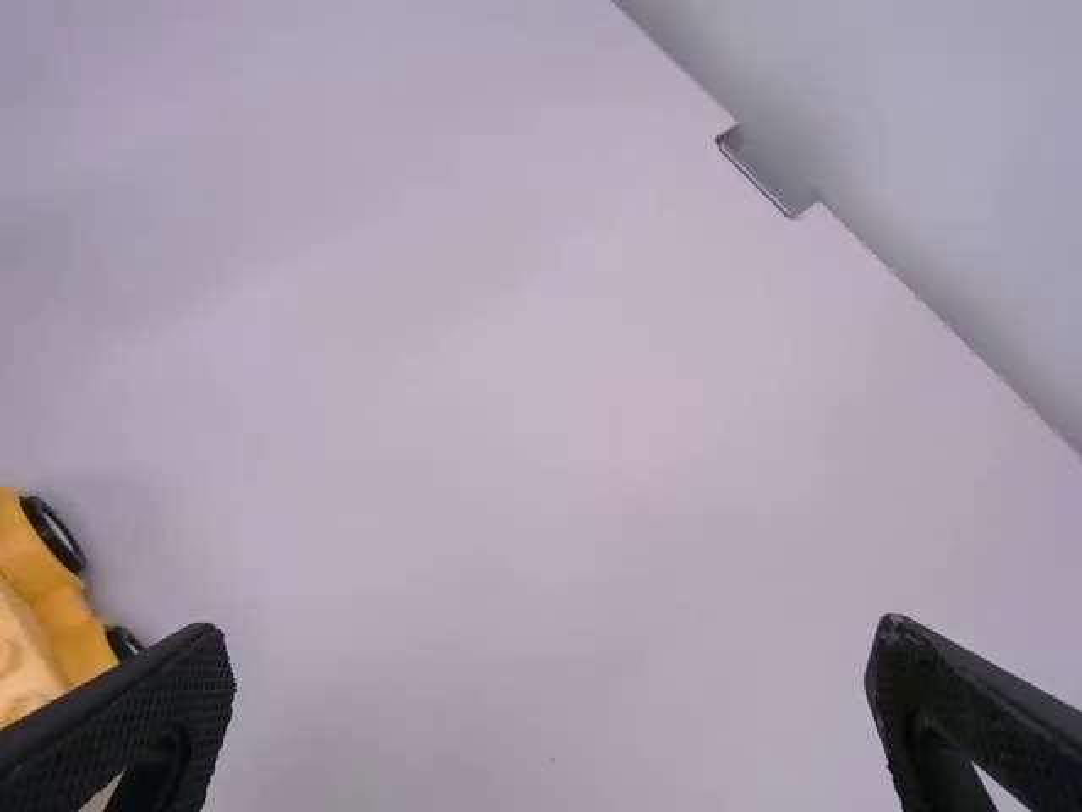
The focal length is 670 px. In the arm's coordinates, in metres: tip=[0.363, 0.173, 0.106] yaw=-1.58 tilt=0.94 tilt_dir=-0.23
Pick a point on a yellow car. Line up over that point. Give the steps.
Yellow car: at (58, 643)
Where the gripper would land: (428, 705)
Error right in the picture ≈ -0.103 m
Error up in the picture ≈ 0.013 m
Picture right, in the arm's axes = (cos(yaw), sin(yaw)) = (cos(-1.58), sin(-1.58)) = (-0.009, -1.000)
Picture up, in the arm's axes = (-sin(yaw), cos(yaw)) = (1.000, -0.009)
Move = error right × picture right + error up × picture up = -0.103 × (-0.009, -1.000) + 0.013 × (1.000, -0.009) = (0.014, 0.103) m
Target = tip + move = (0.363, 0.173) + (0.014, 0.103) = (0.377, 0.276) m
Distance to move = √(0.014² + 0.103²) = 0.104 m
Already lined up (within 0.02 m)? 0.104 ≥ 0.02, so no
